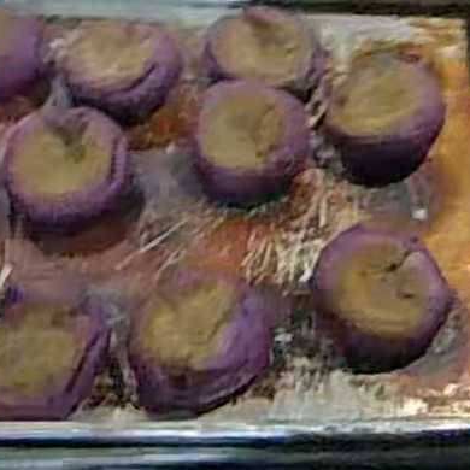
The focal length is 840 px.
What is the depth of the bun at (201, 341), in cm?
49.8
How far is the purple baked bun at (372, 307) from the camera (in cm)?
52.2
